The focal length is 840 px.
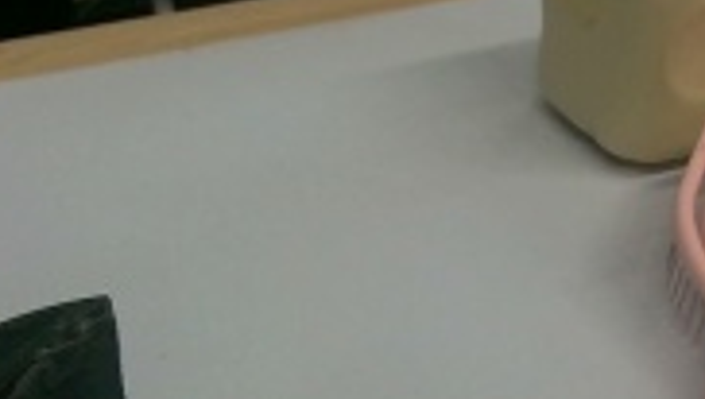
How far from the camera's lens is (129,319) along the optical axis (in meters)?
0.27

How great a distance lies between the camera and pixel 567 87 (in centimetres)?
33.5

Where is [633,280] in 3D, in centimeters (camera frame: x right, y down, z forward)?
(9.2, 2.6, 26.6)

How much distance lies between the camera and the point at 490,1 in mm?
467

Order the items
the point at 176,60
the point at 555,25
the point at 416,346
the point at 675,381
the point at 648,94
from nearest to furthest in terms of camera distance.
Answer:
the point at 675,381 < the point at 416,346 < the point at 648,94 < the point at 555,25 < the point at 176,60

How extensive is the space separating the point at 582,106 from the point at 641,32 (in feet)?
0.15

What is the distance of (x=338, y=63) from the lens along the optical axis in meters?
0.41

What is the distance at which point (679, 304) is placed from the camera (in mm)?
245

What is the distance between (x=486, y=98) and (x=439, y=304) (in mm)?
140

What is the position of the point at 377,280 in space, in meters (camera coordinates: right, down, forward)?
(0.009, 0.027, 0.275)

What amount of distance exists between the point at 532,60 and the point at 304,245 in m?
0.17

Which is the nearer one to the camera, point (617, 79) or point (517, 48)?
point (617, 79)

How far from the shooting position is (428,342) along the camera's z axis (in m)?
0.25

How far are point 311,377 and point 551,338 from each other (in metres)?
0.07

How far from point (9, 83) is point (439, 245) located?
0.23 metres

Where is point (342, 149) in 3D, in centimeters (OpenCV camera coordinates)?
(-0.3, -1.9, 34.6)

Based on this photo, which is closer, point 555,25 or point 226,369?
point 226,369

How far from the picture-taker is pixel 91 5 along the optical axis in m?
1.84

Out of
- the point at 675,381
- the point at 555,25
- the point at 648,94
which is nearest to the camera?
the point at 675,381

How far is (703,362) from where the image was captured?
0.23 m

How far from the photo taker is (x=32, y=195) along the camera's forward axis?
1.079 ft

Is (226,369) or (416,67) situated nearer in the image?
(226,369)

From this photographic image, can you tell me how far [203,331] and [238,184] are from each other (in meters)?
0.08
